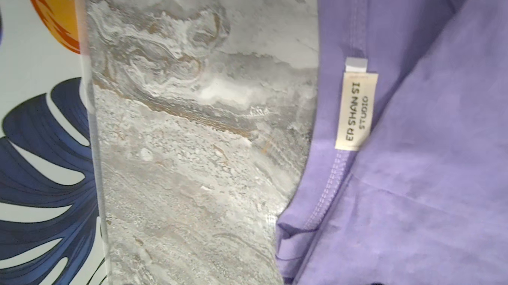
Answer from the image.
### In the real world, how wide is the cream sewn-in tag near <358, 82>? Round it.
0.02 metres, roughly.

